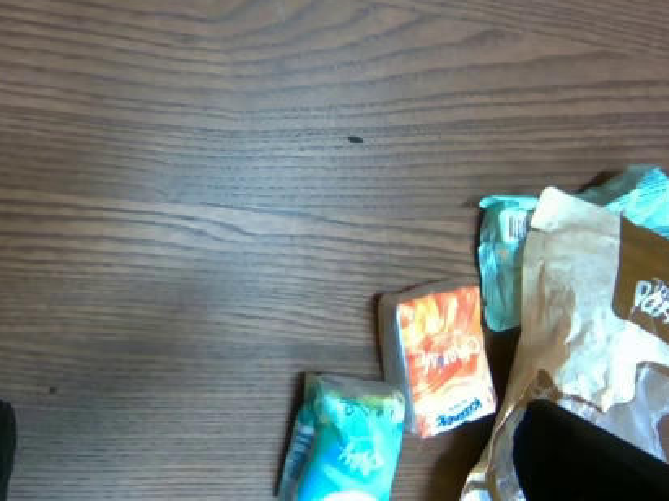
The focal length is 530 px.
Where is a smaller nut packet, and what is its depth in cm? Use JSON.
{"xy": [430, 331], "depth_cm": 27.7}
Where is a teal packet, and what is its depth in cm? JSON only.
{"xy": [347, 436], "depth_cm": 25.8}
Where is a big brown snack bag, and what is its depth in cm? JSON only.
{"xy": [651, 334], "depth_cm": 25.7}
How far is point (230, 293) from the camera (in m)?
0.28
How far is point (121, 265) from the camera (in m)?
0.27
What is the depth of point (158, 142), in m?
0.27
